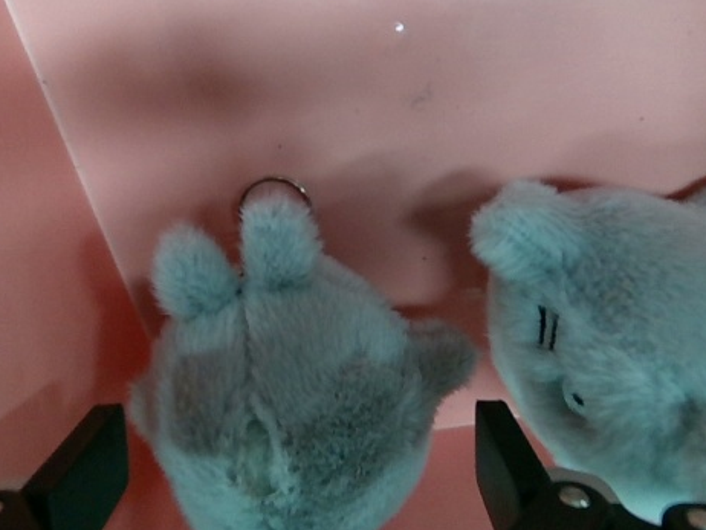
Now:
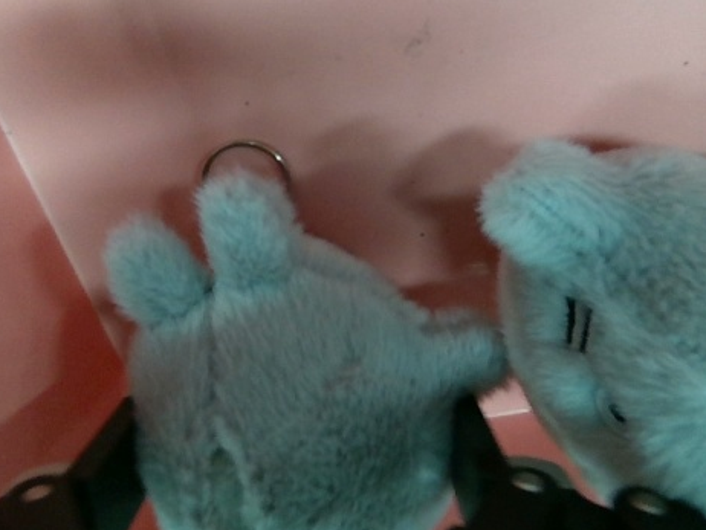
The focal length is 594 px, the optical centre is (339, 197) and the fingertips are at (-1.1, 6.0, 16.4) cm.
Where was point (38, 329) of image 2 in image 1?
[90, 324]
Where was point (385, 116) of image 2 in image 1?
[395, 159]
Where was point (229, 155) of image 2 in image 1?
[262, 186]
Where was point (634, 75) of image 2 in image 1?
[599, 128]
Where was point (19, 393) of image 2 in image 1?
[72, 376]
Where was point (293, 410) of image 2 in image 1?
[316, 390]
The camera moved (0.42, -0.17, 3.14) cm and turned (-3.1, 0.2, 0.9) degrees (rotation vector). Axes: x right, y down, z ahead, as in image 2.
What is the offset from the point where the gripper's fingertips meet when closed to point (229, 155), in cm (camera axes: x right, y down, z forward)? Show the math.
Same point in image 1: (262, 186)
Lens distortion: small
Corrected for the turn = (262, 186) rotated by (3.1, -0.2, -0.9) degrees = (259, 155)
Shift in x = 259 - 229 = 30 px
Pixels from centre = 259 - 339 = -80 px
Depth = (focal length × move right - pixels from centre × move ahead) / shift = (594 × 0.42 - (-80) × 3.14) / 30 = (249.48 - (-251.2)) / 30 = 500.68 / 30 = 16.7 cm
Right of the camera = (x - centre x) × depth / focal length = (229 - 339) × 16.7 / 594 = -3.1 cm
Down from the camera = (y - centre y) × depth / focal length = (155 - 197) × 16.7 / 594 = -1.2 cm
Offset = (right, down, depth) - fingertips = (-3.1, -1.2, 16.7) - (-1.1, 6.0, 16.4) = (-2.0, -7.2, 0.3) cm
Between the fingers? no
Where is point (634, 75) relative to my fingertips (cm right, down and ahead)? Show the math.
Same point in image 1: (599, 128)
Lens distortion: small
Corrected for the turn = (599, 128) rotated by (3.1, -0.2, -0.9) degrees = (597, 91)
Shift in x = 597 - 634 = -37 px
Pixels from centre = 597 - 339 = 258 px
Depth = (focal length × move right - pixels from centre × move ahead) / shift = (594 × 0.42 - 258 × 3.14) / (-37) = (249.48 - 810.12) / (-37) = -560.64 / (-37) = 15.2 cm
Right of the camera = (x - centre x) × depth / focal length = (634 - 339) × 15.2 / 594 = 7.5 cm
Down from the camera = (y - centre y) × depth / focal length = (75 - 197) × 15.2 / 594 = -3.1 cm
Offset = (right, down, depth) - fingertips = (7.5, -3.1, 15.2) - (-1.1, 6.0, 16.4) = (8.6, -9.1, -1.2) cm
Between the fingers? no
